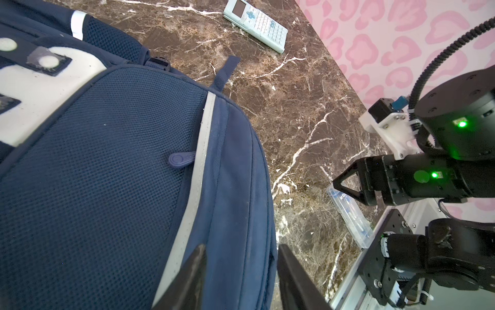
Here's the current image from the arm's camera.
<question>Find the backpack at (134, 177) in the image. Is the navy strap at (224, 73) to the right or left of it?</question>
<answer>right</answer>
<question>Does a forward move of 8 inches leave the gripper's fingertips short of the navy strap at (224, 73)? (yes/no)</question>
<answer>yes</answer>
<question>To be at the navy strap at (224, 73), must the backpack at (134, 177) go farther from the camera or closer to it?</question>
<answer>farther</answer>
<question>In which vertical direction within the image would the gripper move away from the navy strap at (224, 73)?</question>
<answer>down</answer>
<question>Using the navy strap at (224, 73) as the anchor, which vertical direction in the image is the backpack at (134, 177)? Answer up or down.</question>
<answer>down</answer>
